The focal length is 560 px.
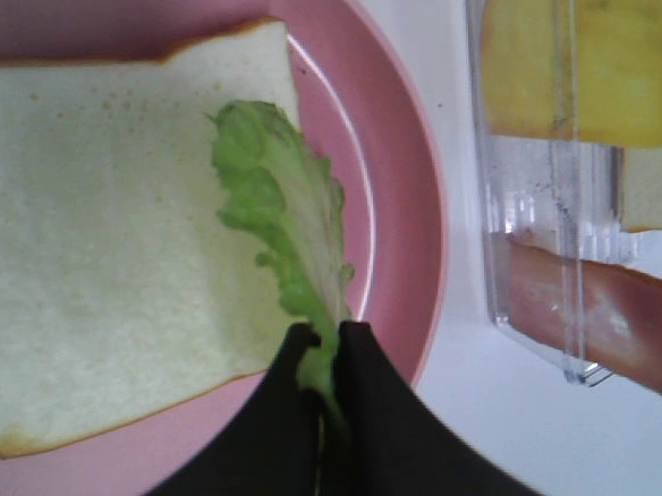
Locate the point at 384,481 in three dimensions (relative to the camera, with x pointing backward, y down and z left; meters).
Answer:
(-0.066, 0.027, -0.006)

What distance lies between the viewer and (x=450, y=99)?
234mm

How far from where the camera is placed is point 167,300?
0.156 m

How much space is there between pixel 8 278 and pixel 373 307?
12.5 centimetres

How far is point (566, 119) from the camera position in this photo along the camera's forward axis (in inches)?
7.86

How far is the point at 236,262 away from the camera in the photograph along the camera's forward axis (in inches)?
6.41

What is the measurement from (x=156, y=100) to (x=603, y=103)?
0.144 metres

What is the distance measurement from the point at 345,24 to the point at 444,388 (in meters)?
0.177

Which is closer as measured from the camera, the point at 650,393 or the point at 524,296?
the point at 524,296

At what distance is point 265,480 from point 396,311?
15.1 centimetres

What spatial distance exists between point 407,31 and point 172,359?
14.8cm

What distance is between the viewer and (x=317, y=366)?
9.8 centimetres

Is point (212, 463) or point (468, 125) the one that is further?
point (468, 125)

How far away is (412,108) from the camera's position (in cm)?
18.2

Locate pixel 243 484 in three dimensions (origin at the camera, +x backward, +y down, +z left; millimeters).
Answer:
(-66, 27, 10)

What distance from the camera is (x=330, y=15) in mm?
167

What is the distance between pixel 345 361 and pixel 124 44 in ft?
0.371

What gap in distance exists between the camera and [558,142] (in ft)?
0.676

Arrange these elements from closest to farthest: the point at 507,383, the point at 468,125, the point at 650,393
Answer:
the point at 468,125
the point at 507,383
the point at 650,393

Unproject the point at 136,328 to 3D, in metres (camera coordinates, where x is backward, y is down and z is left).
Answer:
(-0.154, 0.022, 0.053)

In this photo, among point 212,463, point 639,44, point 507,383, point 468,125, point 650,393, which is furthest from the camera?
point 650,393

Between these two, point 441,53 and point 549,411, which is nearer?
point 441,53

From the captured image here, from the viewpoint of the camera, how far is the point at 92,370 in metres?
0.151
